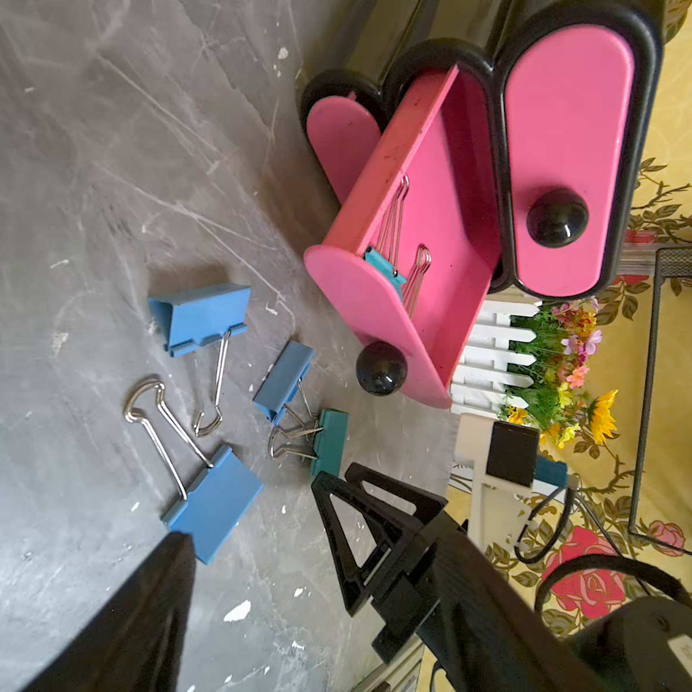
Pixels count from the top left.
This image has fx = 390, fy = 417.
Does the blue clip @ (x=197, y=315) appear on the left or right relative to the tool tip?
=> From the hand's current position, the blue clip @ (x=197, y=315) is to the left.
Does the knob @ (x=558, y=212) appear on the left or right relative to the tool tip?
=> From the hand's current position, the knob @ (x=558, y=212) is to the right.
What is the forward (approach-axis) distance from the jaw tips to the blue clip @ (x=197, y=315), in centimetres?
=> Counting only the direction the gripper points, the blue clip @ (x=197, y=315) is ahead of the jaw tips by 11.1 cm.
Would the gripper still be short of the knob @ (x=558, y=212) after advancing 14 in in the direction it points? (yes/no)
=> no
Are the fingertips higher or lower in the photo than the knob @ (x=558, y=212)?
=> The fingertips are lower in the photo.
